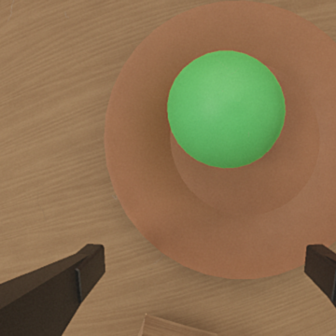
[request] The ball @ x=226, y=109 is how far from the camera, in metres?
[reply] Depth: 0.118 m.
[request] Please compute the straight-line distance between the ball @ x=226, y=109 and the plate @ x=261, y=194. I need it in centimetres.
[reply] That's roughly 7.7 cm.
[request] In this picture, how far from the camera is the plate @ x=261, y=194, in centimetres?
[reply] It's roughly 17.6 cm from the lens.
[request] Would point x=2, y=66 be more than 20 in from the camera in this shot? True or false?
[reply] False.
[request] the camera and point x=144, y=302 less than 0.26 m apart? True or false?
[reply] True.
